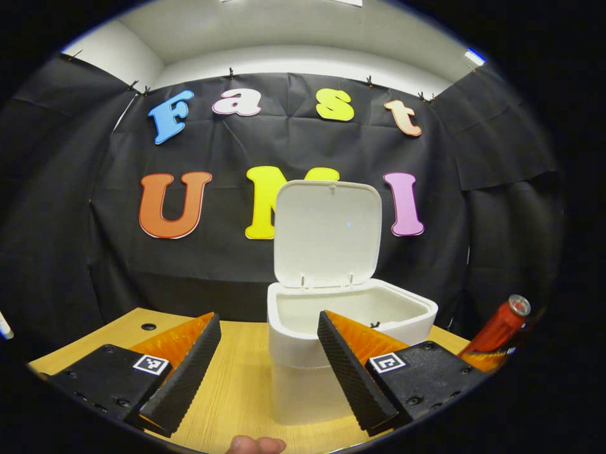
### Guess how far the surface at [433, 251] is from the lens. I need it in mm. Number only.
719

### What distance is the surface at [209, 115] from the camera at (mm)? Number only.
654

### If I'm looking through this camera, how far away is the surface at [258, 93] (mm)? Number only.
703

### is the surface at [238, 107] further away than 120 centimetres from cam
Nope.

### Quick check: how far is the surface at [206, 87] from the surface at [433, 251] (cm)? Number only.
131.0

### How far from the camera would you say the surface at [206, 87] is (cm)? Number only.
65.3

